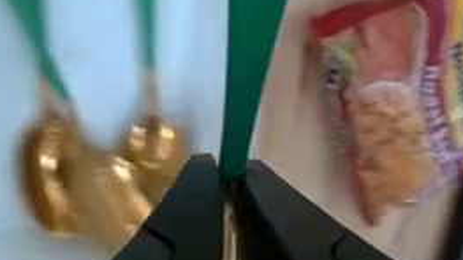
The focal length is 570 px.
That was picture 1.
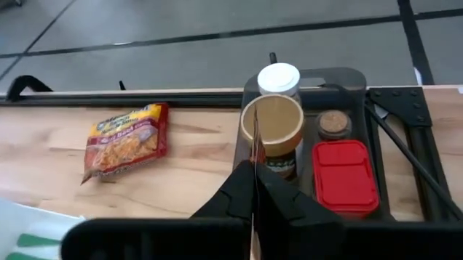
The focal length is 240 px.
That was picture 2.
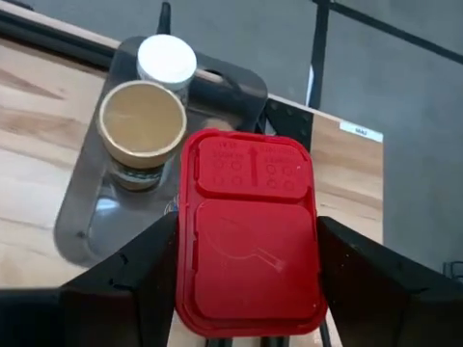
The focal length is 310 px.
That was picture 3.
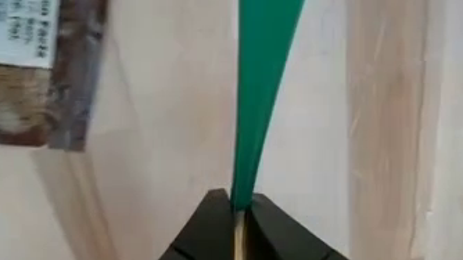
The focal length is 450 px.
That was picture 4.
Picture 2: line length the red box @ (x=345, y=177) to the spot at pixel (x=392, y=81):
149 cm
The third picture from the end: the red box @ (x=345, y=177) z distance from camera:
21 cm
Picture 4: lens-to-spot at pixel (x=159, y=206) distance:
20 cm
